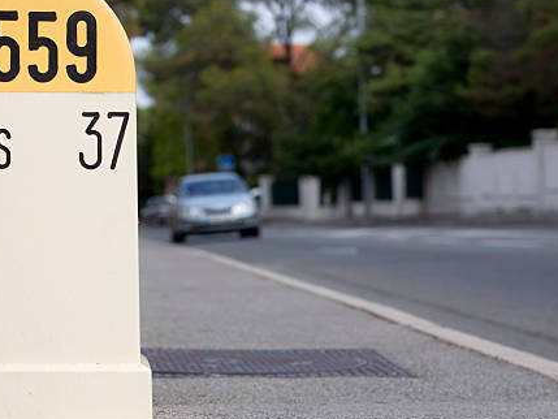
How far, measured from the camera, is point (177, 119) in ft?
191

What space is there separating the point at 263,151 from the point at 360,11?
54.4ft

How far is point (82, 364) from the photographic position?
11.0ft

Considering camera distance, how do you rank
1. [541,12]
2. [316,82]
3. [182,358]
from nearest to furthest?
[182,358]
[541,12]
[316,82]

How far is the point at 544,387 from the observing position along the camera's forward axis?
4.79 metres

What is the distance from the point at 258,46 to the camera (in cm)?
5382

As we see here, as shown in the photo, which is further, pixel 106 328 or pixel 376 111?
pixel 376 111

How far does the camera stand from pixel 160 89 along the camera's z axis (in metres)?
54.5

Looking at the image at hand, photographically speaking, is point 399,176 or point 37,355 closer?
point 37,355

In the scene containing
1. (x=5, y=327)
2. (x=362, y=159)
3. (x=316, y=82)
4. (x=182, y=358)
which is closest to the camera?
(x=5, y=327)

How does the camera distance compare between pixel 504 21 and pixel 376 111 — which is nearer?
pixel 504 21

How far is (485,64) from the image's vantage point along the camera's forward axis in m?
33.8

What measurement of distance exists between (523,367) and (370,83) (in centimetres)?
3754

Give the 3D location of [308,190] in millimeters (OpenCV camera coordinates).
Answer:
(1438, -907, 52328)

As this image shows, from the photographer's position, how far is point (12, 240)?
3.34 m

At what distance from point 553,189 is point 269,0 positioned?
27838 millimetres

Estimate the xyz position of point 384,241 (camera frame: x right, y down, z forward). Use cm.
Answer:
(197, 60, 2038)

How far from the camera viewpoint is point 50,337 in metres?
3.36

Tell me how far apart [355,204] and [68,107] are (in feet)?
155

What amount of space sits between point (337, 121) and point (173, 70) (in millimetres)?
10571

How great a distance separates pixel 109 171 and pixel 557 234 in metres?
17.6

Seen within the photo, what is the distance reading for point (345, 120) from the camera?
157ft

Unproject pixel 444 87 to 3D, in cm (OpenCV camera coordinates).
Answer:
(585, -431, 3865)
